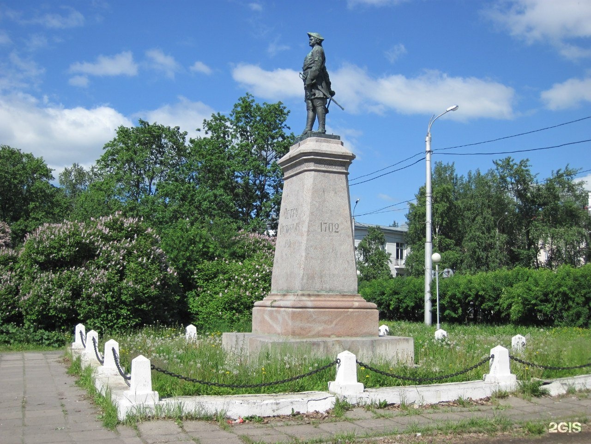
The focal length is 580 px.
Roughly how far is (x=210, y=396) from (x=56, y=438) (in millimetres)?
1740

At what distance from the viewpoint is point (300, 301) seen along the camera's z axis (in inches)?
366

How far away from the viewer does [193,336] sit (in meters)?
12.6

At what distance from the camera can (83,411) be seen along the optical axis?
7.32 metres

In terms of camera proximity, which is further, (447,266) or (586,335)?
(447,266)

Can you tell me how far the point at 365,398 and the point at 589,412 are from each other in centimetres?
279

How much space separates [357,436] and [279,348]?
261 cm

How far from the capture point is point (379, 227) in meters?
53.4

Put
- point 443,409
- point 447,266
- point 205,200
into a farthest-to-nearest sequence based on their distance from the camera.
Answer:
point 447,266 > point 205,200 > point 443,409

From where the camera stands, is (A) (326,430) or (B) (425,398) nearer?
(A) (326,430)

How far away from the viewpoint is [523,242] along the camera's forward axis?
154 ft

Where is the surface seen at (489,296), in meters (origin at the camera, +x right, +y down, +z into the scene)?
(7.89, 3.04, 23.48)

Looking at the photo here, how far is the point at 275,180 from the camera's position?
3612cm

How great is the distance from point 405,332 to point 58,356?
9.35m

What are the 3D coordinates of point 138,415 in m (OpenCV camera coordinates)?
(-1.74, 2.14, 6.39)

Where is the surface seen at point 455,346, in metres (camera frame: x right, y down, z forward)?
(3.06, 2.37, 11.01)

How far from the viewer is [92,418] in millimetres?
6844

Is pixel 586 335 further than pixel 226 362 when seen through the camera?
Yes

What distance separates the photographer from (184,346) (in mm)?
10453

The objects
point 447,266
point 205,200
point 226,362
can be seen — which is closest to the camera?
point 226,362

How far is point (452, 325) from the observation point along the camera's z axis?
76.0ft

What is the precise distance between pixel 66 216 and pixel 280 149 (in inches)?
573

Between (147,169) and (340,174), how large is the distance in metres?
30.3
